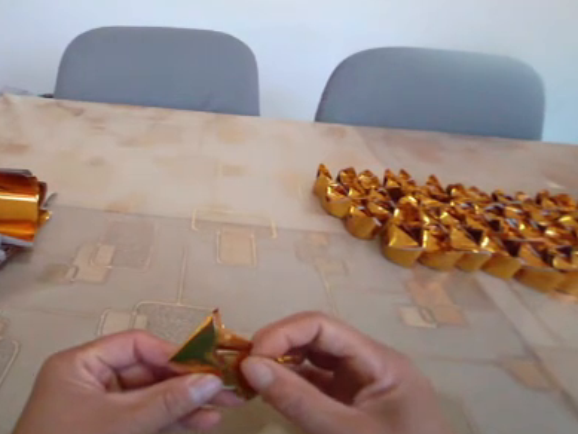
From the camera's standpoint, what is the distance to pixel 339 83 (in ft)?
2.91

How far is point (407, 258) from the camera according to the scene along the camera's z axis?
52.0 centimetres

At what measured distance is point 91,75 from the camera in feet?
2.62

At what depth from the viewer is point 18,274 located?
1.243 feet

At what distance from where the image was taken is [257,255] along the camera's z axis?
482 mm

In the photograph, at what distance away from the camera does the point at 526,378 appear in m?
0.43

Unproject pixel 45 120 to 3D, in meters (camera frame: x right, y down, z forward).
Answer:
(-0.383, -0.198, 0.662)

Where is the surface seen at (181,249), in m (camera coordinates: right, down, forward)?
(-0.105, 0.041, 0.460)

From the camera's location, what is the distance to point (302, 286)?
459 millimetres

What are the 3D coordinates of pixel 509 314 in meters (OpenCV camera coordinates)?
(0.177, 0.103, 0.494)

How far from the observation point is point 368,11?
1.51m

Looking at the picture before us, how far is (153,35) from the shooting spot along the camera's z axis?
2.653 feet

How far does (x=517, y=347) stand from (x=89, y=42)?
85.1cm

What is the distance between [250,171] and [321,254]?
0.648ft

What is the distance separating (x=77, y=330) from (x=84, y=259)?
88 millimetres

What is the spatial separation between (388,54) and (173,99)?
1.346ft

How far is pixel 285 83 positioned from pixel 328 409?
151.1 cm
